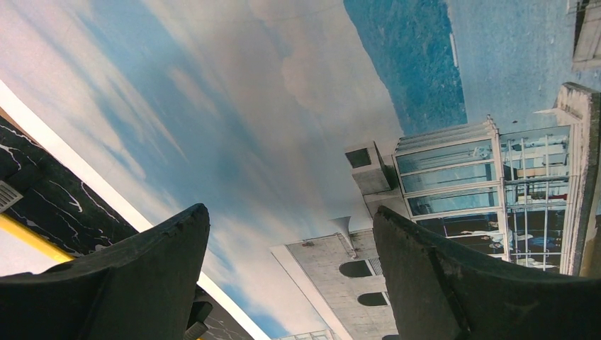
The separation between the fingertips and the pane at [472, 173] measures 8 centimetres.
